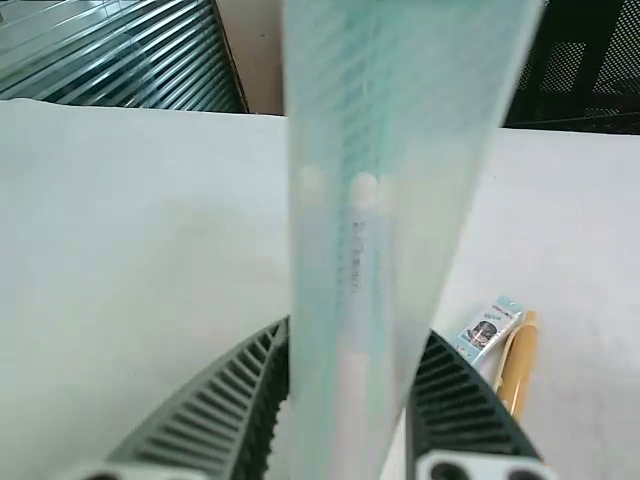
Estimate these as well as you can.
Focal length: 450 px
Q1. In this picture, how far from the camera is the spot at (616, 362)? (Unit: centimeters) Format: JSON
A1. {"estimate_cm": 22.9}

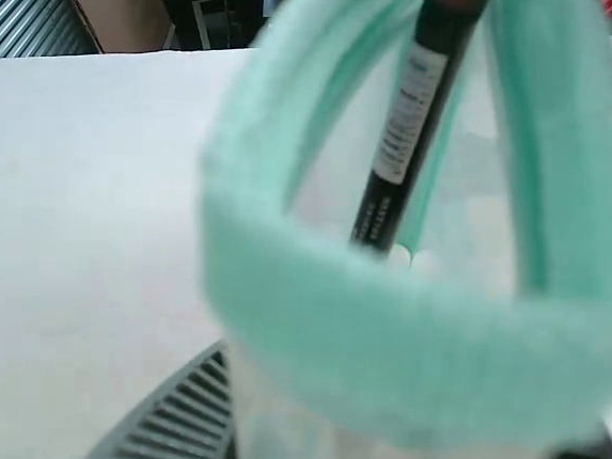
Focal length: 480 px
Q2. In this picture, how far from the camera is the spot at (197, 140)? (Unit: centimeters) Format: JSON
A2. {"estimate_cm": 38.2}

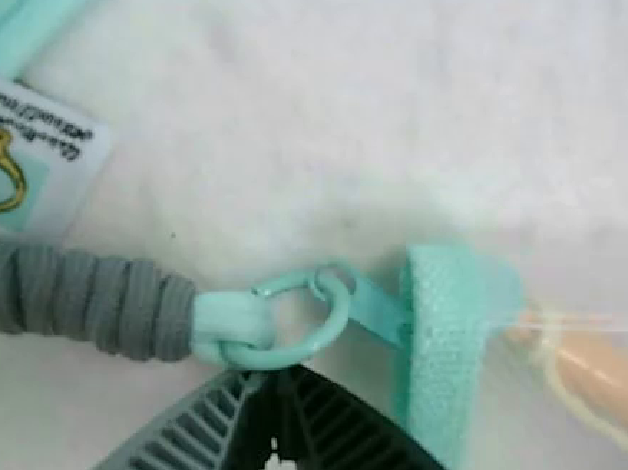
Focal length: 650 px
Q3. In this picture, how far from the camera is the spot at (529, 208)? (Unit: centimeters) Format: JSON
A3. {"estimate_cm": 13.9}

